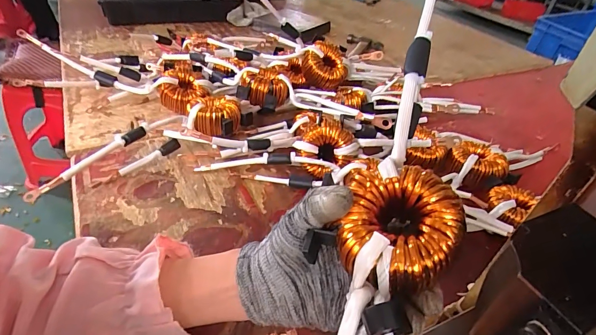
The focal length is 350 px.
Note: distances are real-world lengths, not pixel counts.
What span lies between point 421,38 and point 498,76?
25.88 inches

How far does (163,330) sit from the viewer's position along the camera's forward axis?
0.831ft

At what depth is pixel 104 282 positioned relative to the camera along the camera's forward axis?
0.849 ft

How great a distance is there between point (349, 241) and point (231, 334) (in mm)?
174

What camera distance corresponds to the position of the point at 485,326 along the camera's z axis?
0.173 metres

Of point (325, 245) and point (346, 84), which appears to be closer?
point (325, 245)

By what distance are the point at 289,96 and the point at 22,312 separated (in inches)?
15.92

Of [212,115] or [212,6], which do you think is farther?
[212,6]

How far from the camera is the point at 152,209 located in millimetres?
411

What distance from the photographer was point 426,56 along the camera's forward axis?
10.48 inches

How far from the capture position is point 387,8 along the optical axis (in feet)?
3.608

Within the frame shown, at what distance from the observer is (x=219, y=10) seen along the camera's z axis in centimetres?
91.0

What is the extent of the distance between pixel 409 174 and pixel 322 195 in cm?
5.8

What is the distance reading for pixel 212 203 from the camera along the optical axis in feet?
1.407

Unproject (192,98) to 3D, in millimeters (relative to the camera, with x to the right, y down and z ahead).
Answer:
(-167, -109, 547)

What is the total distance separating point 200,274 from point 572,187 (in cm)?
25.3

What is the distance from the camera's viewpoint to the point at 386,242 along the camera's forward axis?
19.1 cm

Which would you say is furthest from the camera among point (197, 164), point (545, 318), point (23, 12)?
point (23, 12)

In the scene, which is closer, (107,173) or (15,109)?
(107,173)

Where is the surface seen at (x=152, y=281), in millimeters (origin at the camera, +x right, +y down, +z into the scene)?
(-102, 80, 242)

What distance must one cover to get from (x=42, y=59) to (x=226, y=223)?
3.738 ft

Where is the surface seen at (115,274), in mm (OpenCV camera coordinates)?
(-138, 81, 263)

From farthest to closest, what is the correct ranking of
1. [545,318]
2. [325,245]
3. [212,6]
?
1. [212,6]
2. [325,245]
3. [545,318]
